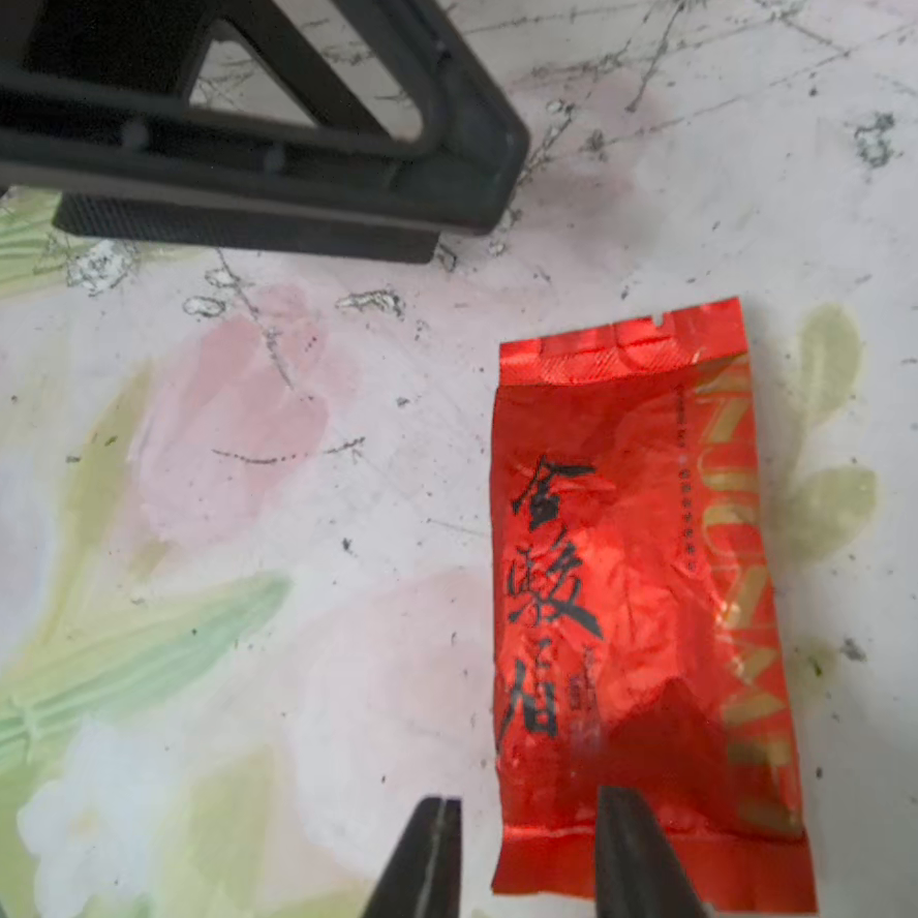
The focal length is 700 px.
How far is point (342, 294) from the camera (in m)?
0.192
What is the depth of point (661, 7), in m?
0.185
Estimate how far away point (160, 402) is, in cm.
20.2
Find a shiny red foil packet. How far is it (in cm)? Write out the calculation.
Location: (642, 599)
Opposite edges: (495, 641), (776, 606)
Span in pixels = sqrt((776 - 495)^2 + (641 - 606)^2) = 283 px
Actual span ≈ 4.9 cm
Depth = focal length * actual span / span in pixels = 700 * 4.9 / 283 = 12.1 cm
